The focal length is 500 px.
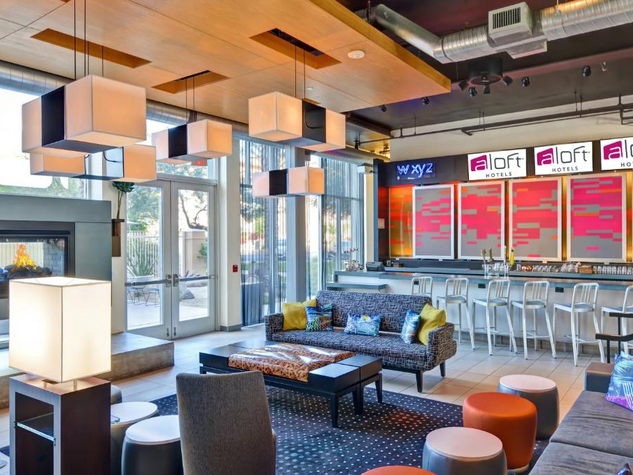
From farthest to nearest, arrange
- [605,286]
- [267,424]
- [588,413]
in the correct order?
1. [605,286]
2. [588,413]
3. [267,424]

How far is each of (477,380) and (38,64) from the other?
575 cm

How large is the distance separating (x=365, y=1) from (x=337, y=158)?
16.6 ft

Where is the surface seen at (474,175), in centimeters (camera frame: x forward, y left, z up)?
(998, -318, 125)

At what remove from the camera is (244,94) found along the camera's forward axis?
20.0 ft

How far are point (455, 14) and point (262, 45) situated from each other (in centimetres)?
230

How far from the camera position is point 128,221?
7508 millimetres

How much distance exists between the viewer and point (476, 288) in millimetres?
7654

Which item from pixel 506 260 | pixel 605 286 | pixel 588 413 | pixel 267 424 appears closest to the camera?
pixel 267 424

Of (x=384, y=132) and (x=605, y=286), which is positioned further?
(x=384, y=132)

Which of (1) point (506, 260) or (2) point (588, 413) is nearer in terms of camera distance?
(2) point (588, 413)

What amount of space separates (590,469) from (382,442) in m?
1.80

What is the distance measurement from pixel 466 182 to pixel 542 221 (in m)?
1.68

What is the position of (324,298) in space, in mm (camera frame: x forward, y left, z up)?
(6796, -115, -824)

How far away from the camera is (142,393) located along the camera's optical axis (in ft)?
17.3

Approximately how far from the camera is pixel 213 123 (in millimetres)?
4936

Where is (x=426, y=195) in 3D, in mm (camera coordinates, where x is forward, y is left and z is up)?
(10766, -2384, 905)

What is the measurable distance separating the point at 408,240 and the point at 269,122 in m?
7.43

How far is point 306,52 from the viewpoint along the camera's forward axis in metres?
5.09

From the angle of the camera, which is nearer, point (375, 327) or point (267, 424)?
point (267, 424)

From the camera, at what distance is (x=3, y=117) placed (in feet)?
20.1

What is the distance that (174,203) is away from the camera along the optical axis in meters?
8.19

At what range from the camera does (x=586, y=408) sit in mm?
3309
